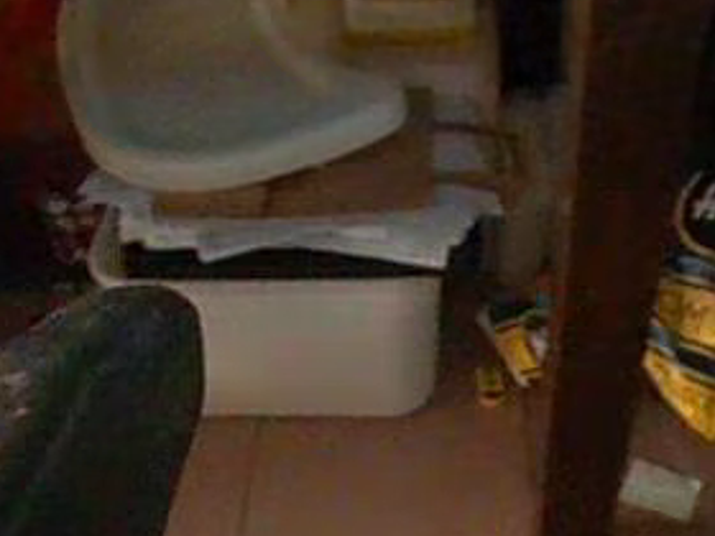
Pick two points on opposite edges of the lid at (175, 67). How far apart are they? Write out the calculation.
Real size ≈ 26.0 cm
Edge pixels: (62, 71), (338, 63)
Apparent size = √((338 - 62)² + (71 - 63)²) = 276 px
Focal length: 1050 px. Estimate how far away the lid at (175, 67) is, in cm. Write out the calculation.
Depth = focal length × real size / apparent size = 1050 × 26.0 / 276 = 98.9 cm
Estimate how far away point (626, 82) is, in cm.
55.7
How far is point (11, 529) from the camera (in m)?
0.065
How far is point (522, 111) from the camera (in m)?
1.040
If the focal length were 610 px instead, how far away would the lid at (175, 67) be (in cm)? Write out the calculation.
Depth = focal length × real size / apparent size = 610 × 26.0 / 276 = 57.5 cm
